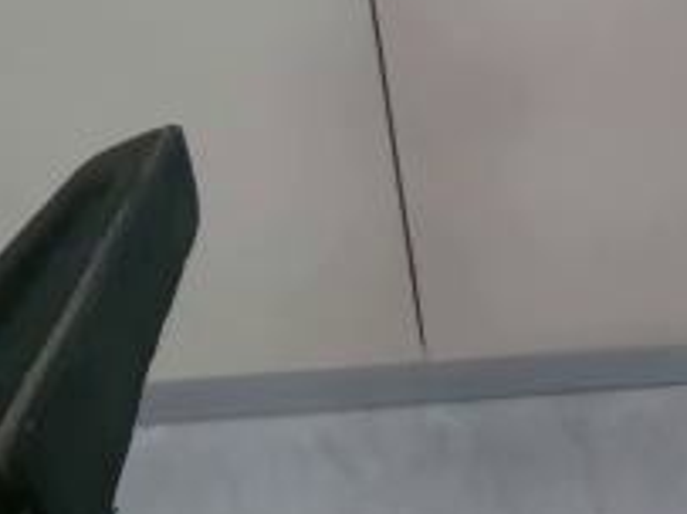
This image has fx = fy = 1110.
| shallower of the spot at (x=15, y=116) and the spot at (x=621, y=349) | the spot at (x=15, y=116) |
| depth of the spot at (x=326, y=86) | 26.9 inches |
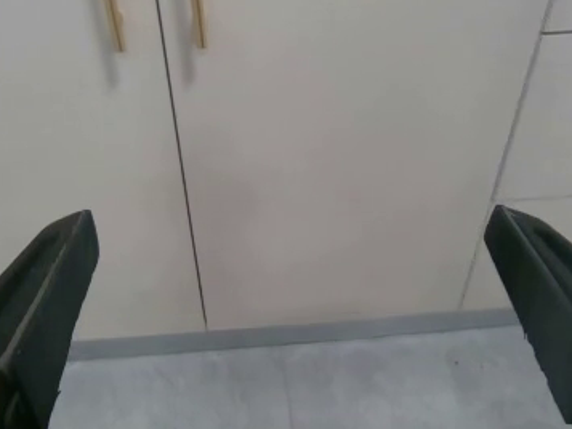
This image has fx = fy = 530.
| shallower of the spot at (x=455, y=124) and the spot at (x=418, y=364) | the spot at (x=455, y=124) |
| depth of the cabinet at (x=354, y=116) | 24.7 inches |
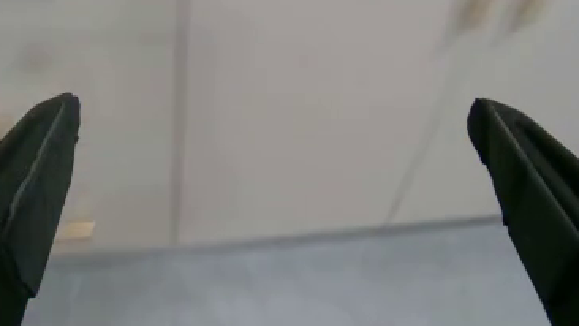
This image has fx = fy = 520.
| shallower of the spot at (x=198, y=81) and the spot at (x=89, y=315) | the spot at (x=198, y=81) |
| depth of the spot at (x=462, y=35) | 29.5 inches |
